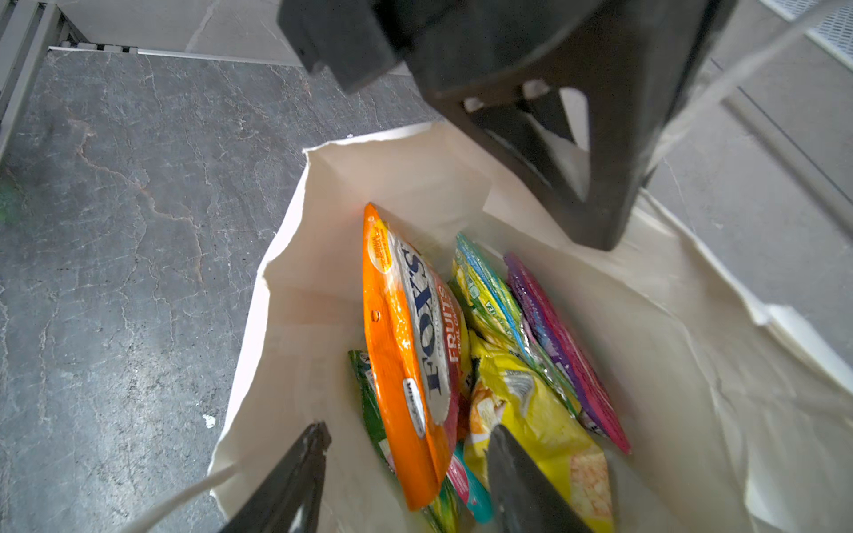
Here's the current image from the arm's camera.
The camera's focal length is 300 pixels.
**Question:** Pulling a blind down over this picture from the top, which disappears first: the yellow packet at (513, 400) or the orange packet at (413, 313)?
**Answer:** The orange packet

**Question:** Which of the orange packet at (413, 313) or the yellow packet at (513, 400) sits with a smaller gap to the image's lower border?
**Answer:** The yellow packet

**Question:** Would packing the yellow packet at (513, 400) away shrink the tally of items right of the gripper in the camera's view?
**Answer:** Yes

